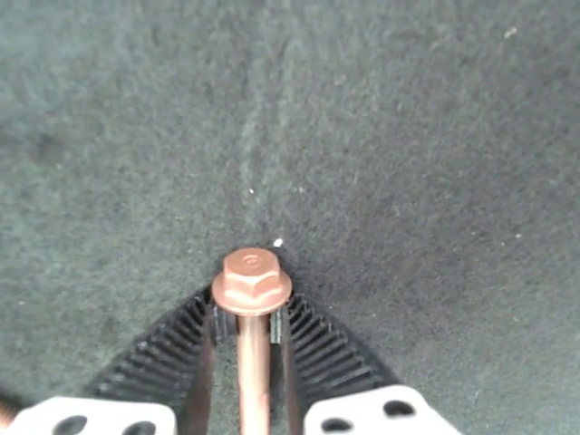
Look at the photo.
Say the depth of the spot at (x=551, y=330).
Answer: About 5.2 in.
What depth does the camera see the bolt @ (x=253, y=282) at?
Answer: About 4.2 in.
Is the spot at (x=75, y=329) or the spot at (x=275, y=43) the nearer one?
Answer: The spot at (x=275, y=43).
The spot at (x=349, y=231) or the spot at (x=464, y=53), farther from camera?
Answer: The spot at (x=349, y=231).
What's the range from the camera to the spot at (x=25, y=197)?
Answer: About 4.1 in.
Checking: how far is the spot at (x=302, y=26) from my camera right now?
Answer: About 3.5 in.
